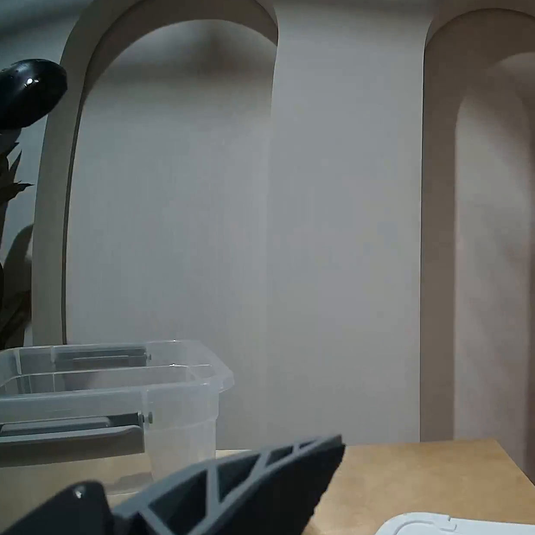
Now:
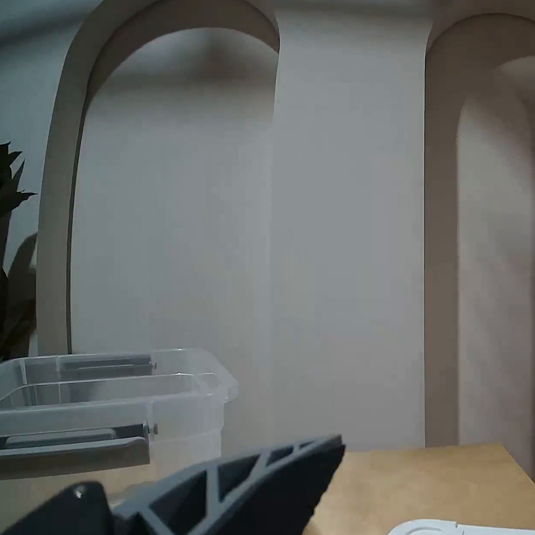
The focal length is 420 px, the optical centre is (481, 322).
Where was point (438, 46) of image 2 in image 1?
[437, 41]
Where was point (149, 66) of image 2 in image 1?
[149, 57]
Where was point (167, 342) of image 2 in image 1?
[163, 335]
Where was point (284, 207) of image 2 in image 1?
[281, 200]
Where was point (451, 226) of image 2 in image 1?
[449, 221]
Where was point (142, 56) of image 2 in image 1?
[141, 48]
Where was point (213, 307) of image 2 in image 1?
[208, 300]
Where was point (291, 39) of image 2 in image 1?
[290, 32]
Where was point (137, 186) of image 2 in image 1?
[134, 178]
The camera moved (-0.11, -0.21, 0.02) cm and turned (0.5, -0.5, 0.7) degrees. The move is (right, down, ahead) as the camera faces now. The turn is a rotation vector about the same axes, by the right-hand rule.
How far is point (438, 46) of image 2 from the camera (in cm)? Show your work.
Same point in image 1: (437, 41)
Lens distortion: too large to triangulate
Depth ≈ 158.1 cm
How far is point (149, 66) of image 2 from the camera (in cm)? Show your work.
Same point in image 1: (149, 57)
Lens distortion: too large to triangulate
Depth ≈ 129.5 cm
